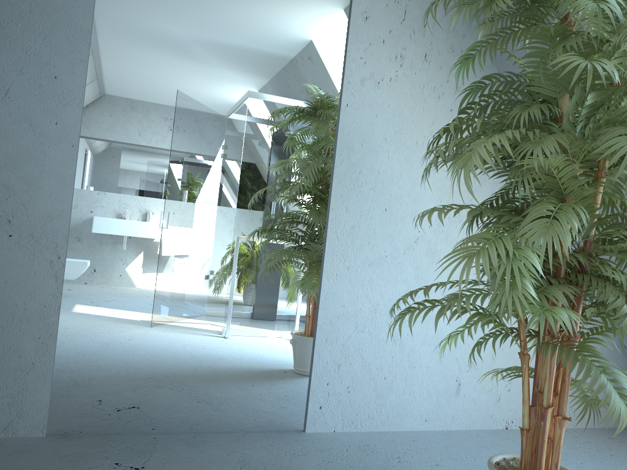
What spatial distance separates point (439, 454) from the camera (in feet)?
7.98

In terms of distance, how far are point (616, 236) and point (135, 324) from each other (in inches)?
71.3

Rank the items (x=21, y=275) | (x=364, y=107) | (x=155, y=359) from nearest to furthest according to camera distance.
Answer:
1. (x=21, y=275)
2. (x=155, y=359)
3. (x=364, y=107)

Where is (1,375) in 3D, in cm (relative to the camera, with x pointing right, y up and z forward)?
(-121, -54, 210)

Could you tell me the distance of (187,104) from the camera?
232 centimetres

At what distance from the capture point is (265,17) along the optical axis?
2425 mm

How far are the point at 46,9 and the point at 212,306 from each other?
4.47ft

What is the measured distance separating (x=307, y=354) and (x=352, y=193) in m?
0.78

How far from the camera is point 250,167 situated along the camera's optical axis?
95.3 inches

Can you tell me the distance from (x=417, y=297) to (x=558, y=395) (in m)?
1.08

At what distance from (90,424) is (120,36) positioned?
160cm

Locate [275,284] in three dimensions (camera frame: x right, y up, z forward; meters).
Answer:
(-0.17, -0.22, 2.47)

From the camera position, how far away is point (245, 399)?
244 centimetres

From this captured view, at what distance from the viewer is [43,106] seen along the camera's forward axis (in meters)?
2.13

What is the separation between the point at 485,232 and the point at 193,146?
53.8 inches

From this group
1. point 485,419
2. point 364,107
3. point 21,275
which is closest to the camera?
point 21,275

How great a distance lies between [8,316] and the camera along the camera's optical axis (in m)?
2.11

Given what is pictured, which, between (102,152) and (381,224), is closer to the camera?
(102,152)

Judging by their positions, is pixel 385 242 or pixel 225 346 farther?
pixel 385 242

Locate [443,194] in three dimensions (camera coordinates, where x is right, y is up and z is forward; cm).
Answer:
(65, 20, 273)

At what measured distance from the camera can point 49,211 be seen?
2.14 m

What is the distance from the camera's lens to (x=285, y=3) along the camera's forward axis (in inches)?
96.5
